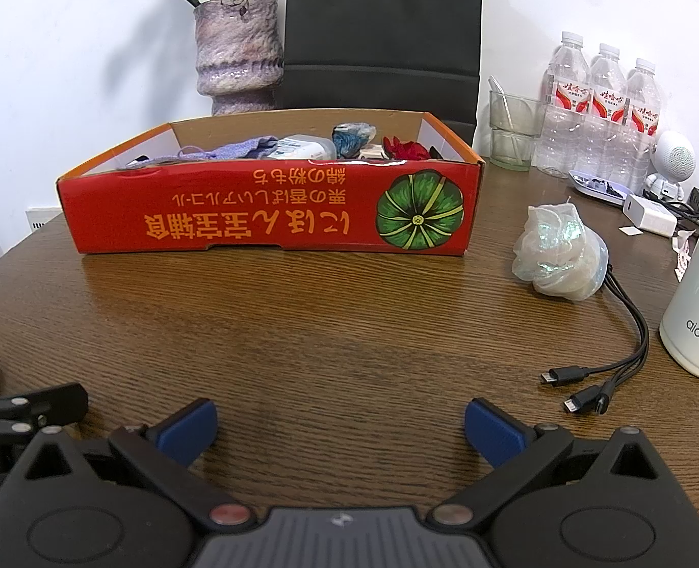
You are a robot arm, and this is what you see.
pixel (466,34) range from camera	36.8 centimeters
pixel (170,222)/pixel (373,479) farther from lens	pixel (170,222)
pixel (202,227) distance from viewpoint	25.8 centimeters
range to pixel (421,276)	24.8 centimeters
pixel (460,398) depth from viewpoint	16.4 centimeters
sensor-to-pixel (189,46) distance	55.4 centimeters
